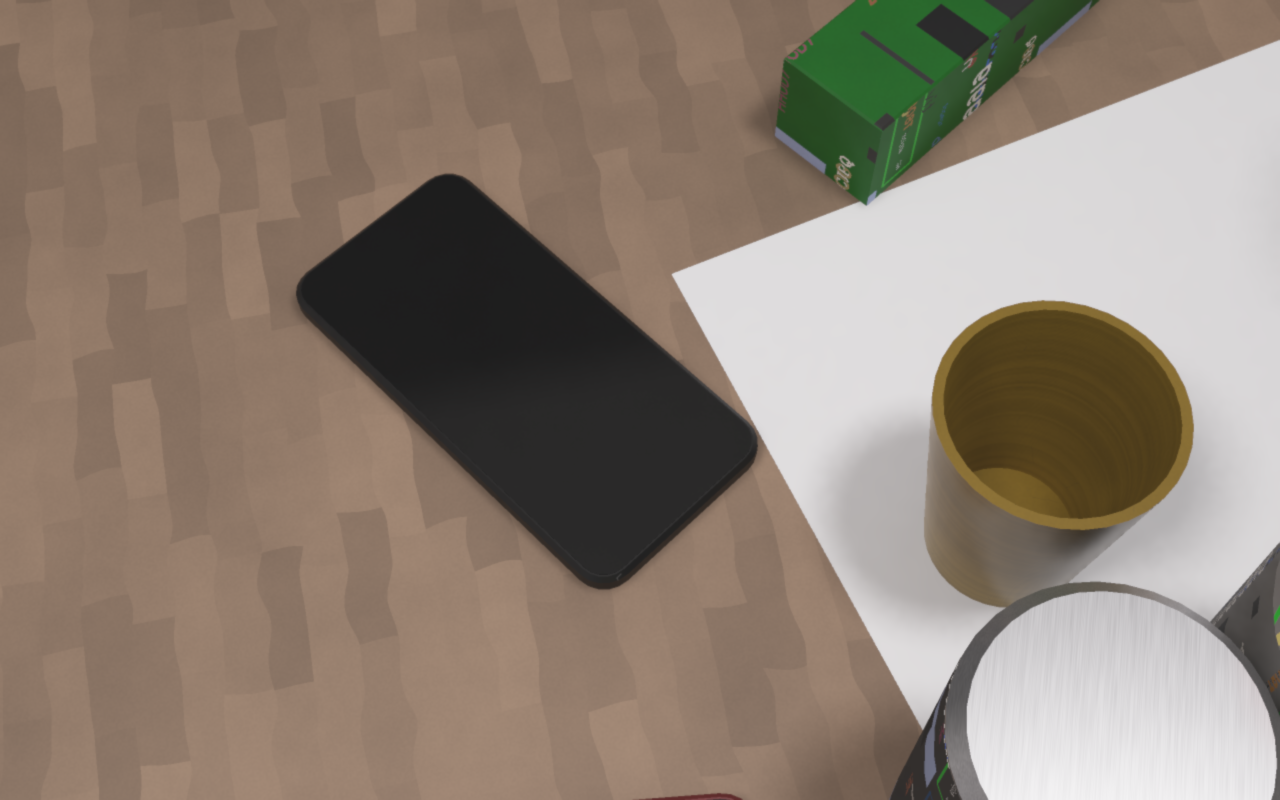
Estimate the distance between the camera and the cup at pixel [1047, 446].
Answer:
47.8 centimetres.
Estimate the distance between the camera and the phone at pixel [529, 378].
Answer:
50.4 centimetres.
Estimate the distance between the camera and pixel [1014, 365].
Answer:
45.1 centimetres.
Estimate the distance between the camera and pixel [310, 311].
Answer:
51.7 centimetres.
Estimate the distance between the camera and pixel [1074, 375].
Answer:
45.1 centimetres.
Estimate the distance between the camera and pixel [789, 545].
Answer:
48.6 centimetres.
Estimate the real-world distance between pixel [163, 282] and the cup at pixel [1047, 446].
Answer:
28.9 centimetres.
